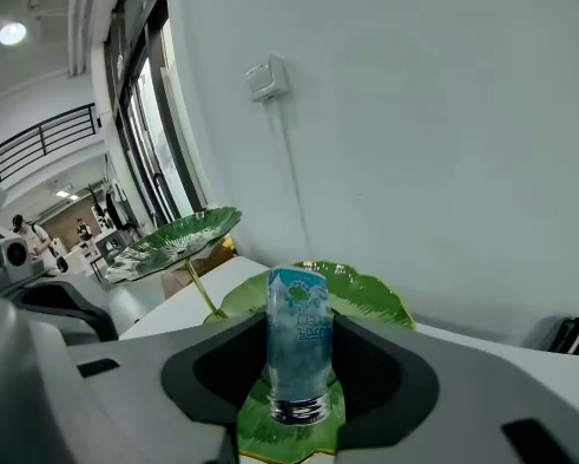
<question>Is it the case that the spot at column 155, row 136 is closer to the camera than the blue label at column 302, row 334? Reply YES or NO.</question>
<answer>NO</answer>
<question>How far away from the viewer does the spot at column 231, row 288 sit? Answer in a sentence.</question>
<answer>The spot at column 231, row 288 lies at roughly 51.6 cm from the camera.</answer>
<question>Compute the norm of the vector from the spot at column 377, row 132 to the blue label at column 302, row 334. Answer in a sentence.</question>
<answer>A string stretched from the spot at column 377, row 132 to the blue label at column 302, row 334 would measure 34.5 cm.</answer>
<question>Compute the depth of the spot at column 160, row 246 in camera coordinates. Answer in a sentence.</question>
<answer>From the viewpoint of this photo, the spot at column 160, row 246 is 22.4 cm away.</answer>
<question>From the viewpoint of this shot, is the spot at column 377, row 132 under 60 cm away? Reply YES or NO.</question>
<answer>YES</answer>
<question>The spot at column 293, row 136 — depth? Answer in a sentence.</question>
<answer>The depth of the spot at column 293, row 136 is 39.1 cm.</answer>
